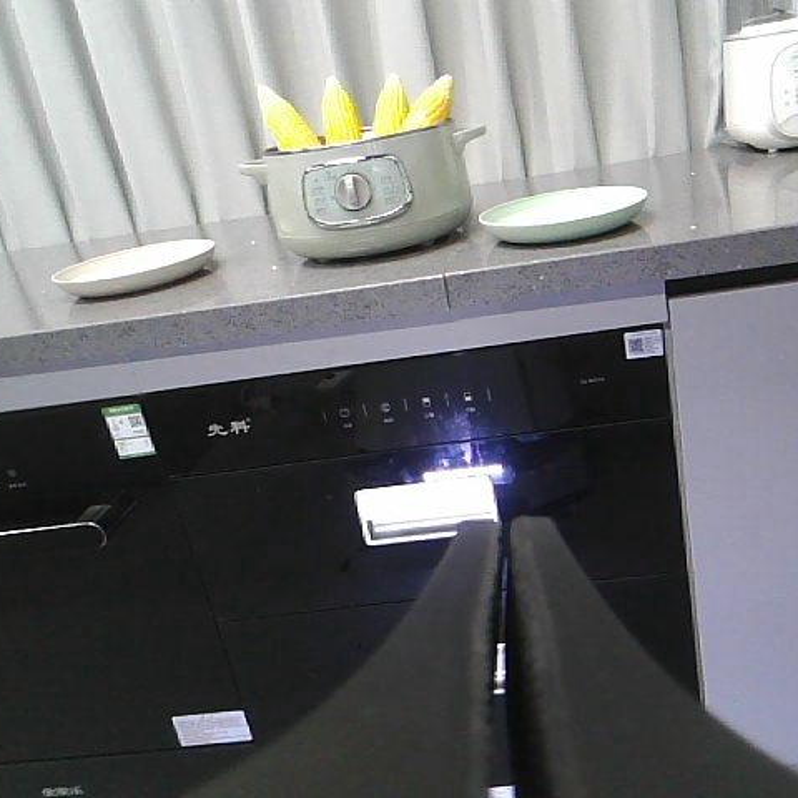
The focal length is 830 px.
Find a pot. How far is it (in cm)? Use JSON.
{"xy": [386, 192], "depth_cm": 92.3}
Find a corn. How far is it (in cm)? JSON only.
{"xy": [291, 128], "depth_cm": 102.1}
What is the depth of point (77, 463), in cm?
97.3
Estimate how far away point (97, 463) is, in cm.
97.2
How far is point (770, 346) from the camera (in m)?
0.882
